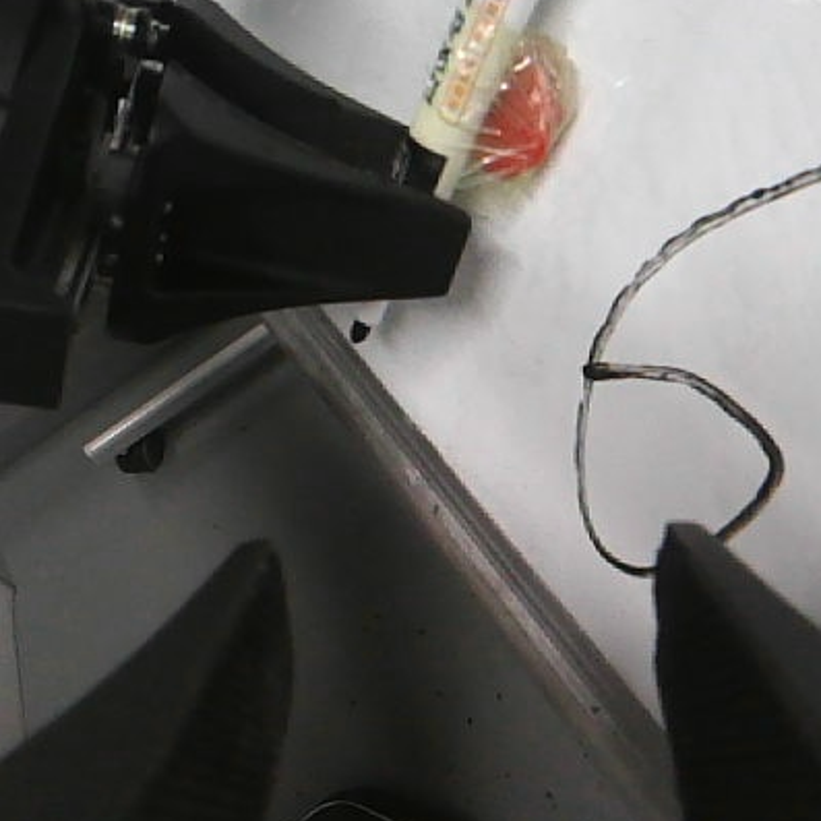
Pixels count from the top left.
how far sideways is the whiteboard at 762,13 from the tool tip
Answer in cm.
It comes to 5.7 cm to the right.
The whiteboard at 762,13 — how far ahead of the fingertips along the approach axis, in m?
0.106 m more.
